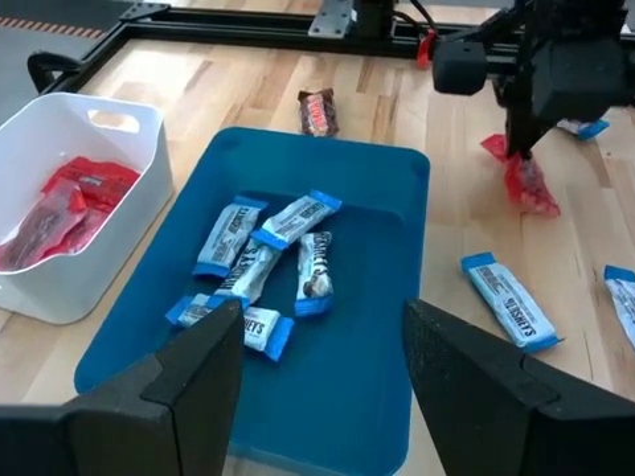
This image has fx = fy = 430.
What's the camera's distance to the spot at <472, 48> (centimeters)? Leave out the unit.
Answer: 37.5
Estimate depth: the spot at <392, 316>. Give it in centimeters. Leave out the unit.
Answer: 33.4
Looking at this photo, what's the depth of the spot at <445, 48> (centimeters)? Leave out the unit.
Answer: 37.6
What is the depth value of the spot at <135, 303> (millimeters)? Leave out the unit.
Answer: 278
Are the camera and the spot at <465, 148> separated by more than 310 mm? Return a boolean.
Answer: true
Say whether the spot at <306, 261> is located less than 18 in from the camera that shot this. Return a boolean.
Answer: true
